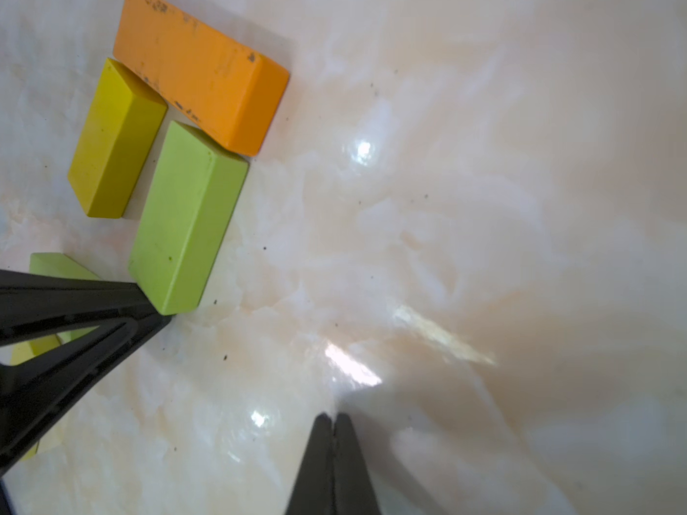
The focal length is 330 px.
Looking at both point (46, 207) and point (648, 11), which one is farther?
point (46, 207)

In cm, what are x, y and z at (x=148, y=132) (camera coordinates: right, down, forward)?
(-8.5, -5.1, 14.0)

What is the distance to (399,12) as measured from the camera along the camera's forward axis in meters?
0.088

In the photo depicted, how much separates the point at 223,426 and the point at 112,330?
5.5cm

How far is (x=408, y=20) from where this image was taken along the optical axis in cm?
8.7

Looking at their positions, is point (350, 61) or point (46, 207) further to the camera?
point (46, 207)

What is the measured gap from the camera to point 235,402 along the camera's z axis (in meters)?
0.122

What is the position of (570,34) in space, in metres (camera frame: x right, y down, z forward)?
(0.048, -0.044, 0.070)

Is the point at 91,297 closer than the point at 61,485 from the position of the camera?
Yes

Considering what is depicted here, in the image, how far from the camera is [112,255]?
0.544ft

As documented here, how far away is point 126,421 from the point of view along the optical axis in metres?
0.161

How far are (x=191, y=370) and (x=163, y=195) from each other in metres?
0.067

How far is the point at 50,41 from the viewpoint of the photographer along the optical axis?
0.203m

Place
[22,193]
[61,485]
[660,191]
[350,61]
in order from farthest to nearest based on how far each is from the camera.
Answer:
[22,193] > [61,485] > [350,61] > [660,191]

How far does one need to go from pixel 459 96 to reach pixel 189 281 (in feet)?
0.344

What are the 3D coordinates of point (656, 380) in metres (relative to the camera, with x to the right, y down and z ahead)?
(0.060, 0.022, 0.064)

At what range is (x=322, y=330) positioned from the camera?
102 mm

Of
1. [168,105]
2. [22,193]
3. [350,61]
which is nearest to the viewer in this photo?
[350,61]

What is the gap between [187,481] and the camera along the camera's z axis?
137 mm

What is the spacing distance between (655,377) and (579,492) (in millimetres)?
27

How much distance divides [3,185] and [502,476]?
14.26 inches

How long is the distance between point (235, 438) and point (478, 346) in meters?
0.095

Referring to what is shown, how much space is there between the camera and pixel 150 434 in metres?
0.151
